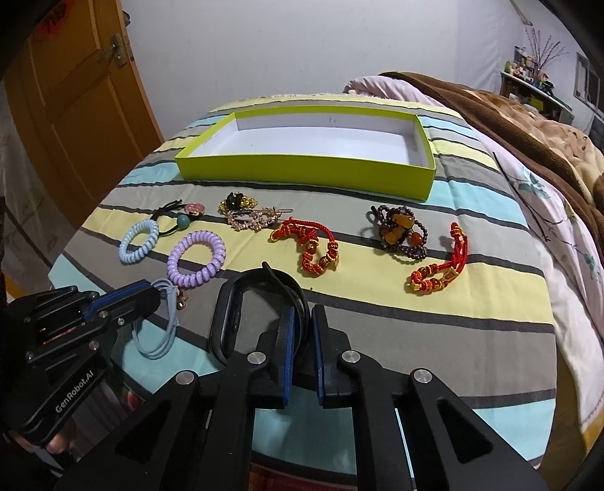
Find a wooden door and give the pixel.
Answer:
(76, 94)

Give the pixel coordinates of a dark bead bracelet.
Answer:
(402, 232)

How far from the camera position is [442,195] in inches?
7.38

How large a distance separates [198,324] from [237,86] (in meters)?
1.37

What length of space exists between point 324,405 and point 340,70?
1.51 meters

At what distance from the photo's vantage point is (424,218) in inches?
6.79

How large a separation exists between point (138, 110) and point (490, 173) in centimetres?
122.2

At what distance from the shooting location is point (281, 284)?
12.8 centimetres

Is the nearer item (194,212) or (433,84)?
(194,212)

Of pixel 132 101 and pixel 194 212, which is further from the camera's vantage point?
pixel 132 101

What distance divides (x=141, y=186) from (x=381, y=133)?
1.162 ft

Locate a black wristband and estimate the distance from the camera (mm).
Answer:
(242, 314), 140 mm

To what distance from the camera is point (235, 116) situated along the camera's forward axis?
1.053 ft

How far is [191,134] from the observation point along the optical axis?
0.38m

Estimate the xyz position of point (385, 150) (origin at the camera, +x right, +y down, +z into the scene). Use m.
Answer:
(0.100, -0.122, 0.242)

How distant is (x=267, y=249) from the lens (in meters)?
0.17

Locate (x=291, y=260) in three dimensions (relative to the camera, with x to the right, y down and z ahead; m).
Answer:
(-0.006, 0.005, 0.162)

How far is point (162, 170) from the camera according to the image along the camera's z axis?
29.3cm

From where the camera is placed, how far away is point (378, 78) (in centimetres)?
55.2

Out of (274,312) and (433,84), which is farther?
(433,84)
